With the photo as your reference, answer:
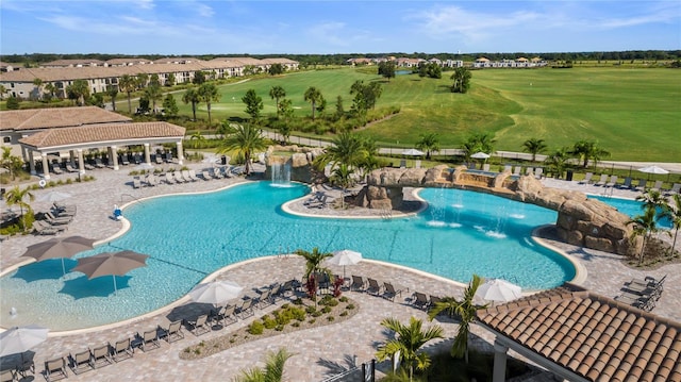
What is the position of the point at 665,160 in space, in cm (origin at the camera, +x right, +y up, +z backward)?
(3395, 322, -4891)

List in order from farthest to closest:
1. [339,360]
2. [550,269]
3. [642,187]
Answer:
[642,187], [550,269], [339,360]

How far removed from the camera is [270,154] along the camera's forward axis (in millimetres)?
41750

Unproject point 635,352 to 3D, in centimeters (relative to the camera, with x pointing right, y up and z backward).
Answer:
(638, -349, -1012)

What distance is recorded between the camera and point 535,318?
11.8m

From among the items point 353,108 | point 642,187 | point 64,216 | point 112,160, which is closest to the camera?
point 64,216

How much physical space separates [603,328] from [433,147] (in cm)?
3863

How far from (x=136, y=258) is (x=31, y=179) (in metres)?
27.2

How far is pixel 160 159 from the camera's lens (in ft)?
155

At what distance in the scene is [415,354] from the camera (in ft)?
45.2

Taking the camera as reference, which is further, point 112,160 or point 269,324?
point 112,160

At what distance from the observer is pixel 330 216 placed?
31016 mm

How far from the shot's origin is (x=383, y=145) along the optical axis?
196 feet

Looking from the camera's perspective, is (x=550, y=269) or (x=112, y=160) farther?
(x=112, y=160)

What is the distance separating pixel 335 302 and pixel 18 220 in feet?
71.8

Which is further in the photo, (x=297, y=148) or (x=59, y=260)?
(x=297, y=148)

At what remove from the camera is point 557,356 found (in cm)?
1055

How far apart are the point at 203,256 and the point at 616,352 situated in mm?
19852

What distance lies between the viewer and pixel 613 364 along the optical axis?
9984mm

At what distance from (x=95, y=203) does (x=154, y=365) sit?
22.0 m

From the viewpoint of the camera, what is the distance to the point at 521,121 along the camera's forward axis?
2904 inches

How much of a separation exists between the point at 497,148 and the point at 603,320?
48639 mm

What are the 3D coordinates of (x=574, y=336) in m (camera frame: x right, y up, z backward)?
(5.47, -3.41, -10.97)
